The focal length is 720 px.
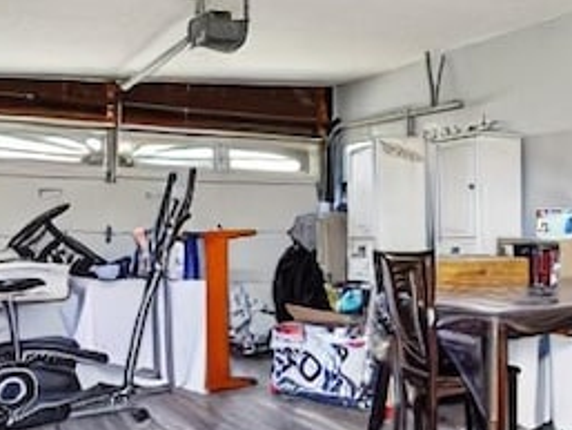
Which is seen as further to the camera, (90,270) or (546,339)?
(90,270)

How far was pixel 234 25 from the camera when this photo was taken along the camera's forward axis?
4.22m

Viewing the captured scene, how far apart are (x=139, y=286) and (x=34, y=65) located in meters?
2.36

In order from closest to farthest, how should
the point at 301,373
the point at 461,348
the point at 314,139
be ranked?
the point at 461,348 → the point at 301,373 → the point at 314,139

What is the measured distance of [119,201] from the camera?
6826 millimetres

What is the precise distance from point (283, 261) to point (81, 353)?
2.68 meters

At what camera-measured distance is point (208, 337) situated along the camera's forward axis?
4.90 meters

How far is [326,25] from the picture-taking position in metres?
4.98

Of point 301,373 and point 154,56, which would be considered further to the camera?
point 154,56

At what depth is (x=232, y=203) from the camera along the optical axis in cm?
720

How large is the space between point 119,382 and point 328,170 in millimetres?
3568

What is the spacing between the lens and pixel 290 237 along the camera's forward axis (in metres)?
7.16

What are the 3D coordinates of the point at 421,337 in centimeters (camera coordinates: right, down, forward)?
(62, 55, 319)

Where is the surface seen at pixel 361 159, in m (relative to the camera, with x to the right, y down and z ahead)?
(0.65, -0.46, 5.98)

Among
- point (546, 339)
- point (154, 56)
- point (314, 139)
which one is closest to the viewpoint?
point (546, 339)

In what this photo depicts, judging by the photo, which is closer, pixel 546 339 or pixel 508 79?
pixel 546 339

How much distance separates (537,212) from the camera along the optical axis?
4.90 metres

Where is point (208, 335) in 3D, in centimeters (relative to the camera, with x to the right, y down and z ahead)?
(-49, 80, 491)

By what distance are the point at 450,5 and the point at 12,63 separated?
356 centimetres

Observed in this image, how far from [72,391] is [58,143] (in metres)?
2.88

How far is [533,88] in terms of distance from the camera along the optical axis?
5.07 meters

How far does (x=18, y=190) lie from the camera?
650cm

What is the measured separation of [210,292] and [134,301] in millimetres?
490
